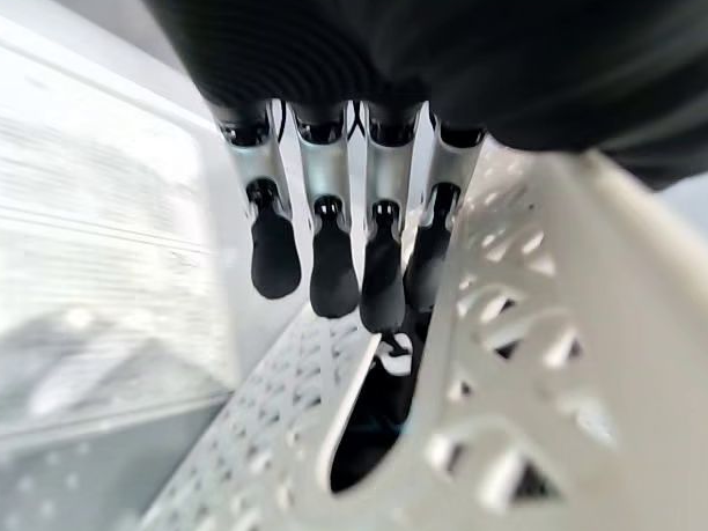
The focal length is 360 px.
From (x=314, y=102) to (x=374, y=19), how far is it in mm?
23

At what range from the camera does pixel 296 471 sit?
0.112 m

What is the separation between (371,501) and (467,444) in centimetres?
2.7

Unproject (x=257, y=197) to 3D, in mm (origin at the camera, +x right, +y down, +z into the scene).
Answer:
(-32, -22, 123)

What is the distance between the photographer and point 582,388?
5.9 centimetres

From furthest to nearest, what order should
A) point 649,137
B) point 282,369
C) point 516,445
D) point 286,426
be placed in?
point 282,369
point 286,426
point 516,445
point 649,137

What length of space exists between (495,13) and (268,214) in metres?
0.095

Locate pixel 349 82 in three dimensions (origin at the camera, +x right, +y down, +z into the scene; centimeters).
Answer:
(-0.1, -2.9, 5.9)

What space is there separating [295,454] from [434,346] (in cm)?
6.2

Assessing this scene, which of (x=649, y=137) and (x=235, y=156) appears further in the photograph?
(x=235, y=156)

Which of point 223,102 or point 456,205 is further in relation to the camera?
point 456,205

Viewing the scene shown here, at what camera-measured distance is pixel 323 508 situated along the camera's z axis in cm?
9.5

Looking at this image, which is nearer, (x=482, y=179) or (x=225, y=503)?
(x=225, y=503)

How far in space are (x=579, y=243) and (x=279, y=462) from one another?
0.111 meters

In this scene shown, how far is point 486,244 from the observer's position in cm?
11.4

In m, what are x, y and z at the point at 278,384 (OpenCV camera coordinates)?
(-0.035, 0.056, 0.166)

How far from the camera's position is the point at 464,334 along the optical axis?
91 mm

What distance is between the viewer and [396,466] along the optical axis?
0.079 m

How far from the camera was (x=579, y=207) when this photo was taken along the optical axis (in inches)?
2.78

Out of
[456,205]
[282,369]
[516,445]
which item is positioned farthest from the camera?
[282,369]

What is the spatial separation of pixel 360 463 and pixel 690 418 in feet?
0.379

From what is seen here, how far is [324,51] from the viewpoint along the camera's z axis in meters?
0.053

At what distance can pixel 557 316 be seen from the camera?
0.075 metres
